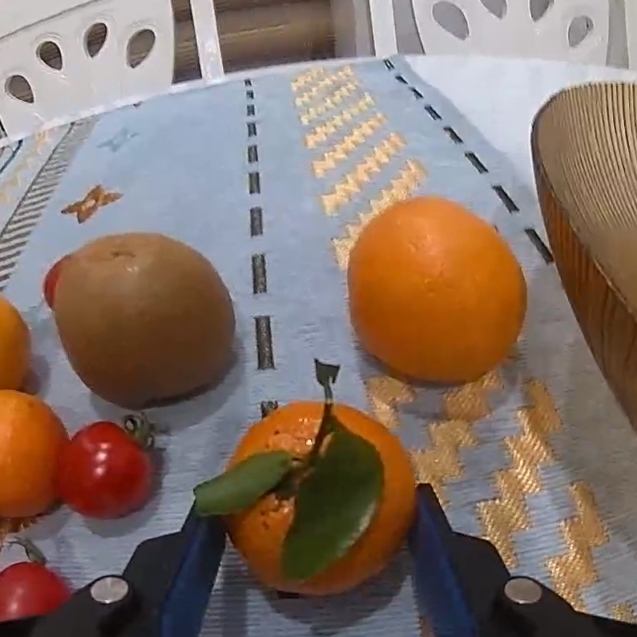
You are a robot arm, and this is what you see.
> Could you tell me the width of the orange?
around 53 mm
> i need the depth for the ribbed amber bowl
around 174 mm
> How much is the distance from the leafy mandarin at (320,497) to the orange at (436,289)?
around 63 mm
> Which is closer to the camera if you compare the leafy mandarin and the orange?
the leafy mandarin
